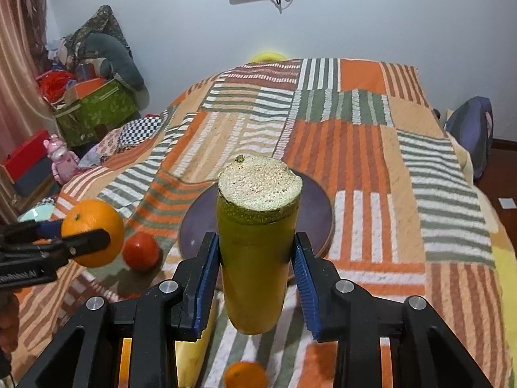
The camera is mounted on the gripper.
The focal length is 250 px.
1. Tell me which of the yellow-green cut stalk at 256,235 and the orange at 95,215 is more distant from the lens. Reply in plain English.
Between the yellow-green cut stalk at 256,235 and the orange at 95,215, the object deeper in the scene is the orange.
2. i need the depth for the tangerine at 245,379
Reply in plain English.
The picture puts the tangerine at 245,379 at a depth of 14 cm.
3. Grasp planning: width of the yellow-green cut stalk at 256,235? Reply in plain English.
In reality, the yellow-green cut stalk at 256,235 is 3 cm wide.
